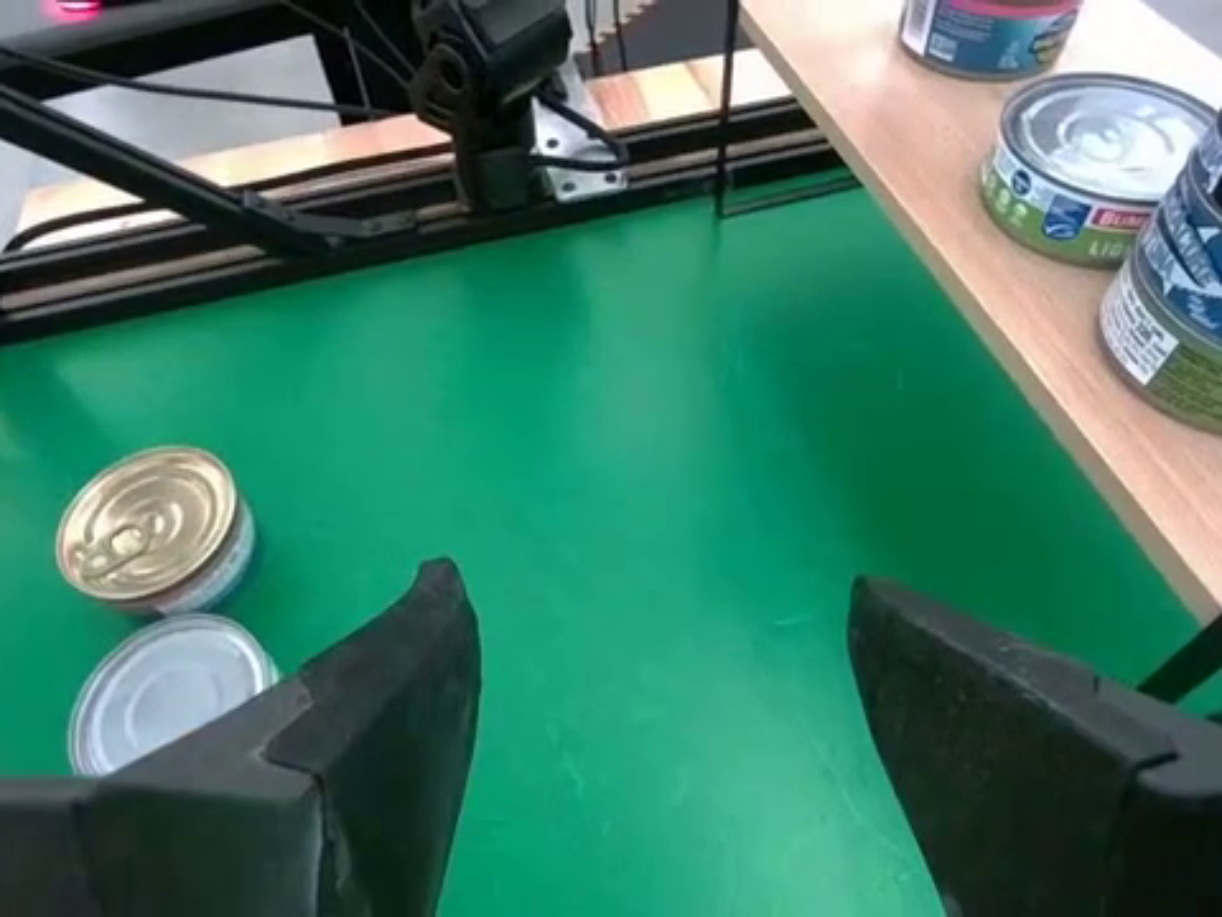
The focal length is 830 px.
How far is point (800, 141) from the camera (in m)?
0.599
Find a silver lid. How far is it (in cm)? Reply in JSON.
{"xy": [187, 671], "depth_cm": 36.5}
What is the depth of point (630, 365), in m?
0.501
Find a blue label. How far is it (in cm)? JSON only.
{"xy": [1070, 212], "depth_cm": 30.4}
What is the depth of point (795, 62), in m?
0.421
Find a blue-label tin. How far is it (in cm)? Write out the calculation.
Pixel: (983, 39)
Edges: (902, 39), (1065, 39)
Span in the image = 1065 − 902 = 163 px
True span ≈ 7.5 cm
Depth = focal length × true span / span in the image = 830 × 7.5 / 163 = 38.2 cm
